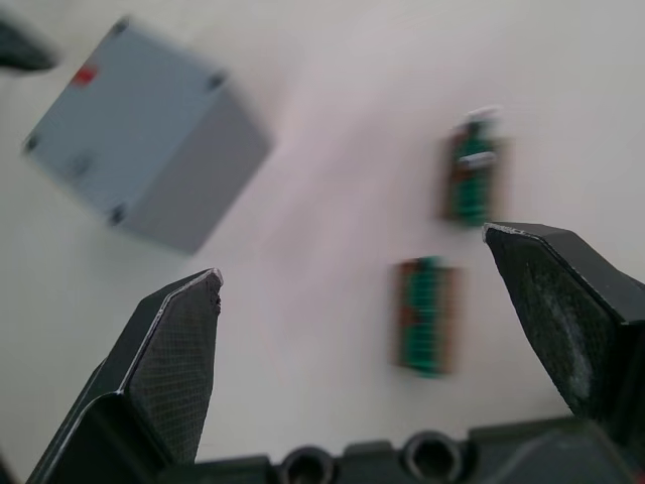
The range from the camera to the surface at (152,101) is 16.4 centimetres.
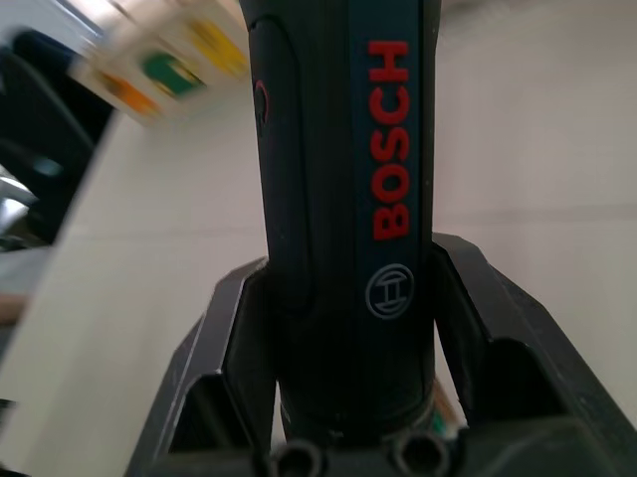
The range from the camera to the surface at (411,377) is 8.0 centimetres.
